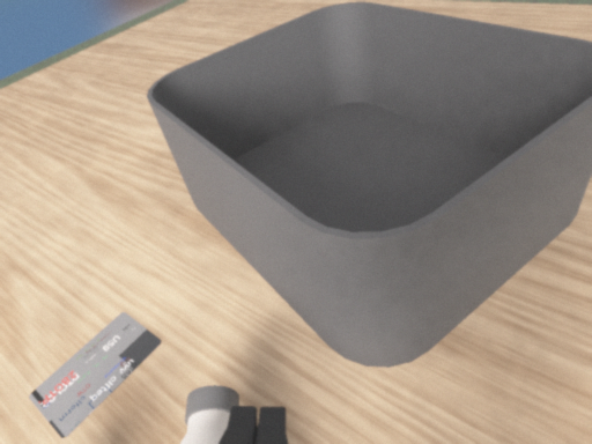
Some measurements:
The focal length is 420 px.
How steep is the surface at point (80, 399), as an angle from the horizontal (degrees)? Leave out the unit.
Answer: 0
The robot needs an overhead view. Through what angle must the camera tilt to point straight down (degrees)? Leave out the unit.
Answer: 48
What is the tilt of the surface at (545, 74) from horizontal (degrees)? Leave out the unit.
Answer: 90
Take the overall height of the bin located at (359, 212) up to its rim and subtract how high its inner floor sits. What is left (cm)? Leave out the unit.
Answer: 12
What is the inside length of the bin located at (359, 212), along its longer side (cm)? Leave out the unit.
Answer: 30
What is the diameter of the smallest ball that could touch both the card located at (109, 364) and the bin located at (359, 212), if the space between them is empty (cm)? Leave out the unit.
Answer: 9
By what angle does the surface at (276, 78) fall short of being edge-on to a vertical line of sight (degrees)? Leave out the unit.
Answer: 0
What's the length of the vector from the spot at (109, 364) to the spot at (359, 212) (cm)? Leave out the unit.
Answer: 24
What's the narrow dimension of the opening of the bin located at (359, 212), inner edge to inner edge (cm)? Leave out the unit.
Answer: 25
